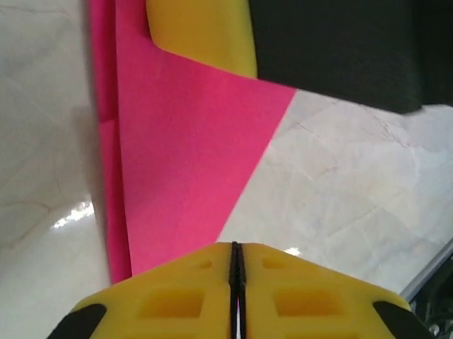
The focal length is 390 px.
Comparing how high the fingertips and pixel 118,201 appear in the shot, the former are lower.
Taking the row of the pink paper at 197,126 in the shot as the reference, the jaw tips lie below it.
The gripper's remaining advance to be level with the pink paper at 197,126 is 44 mm.
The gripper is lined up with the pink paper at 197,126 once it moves 13 mm to the left and 14 mm up.
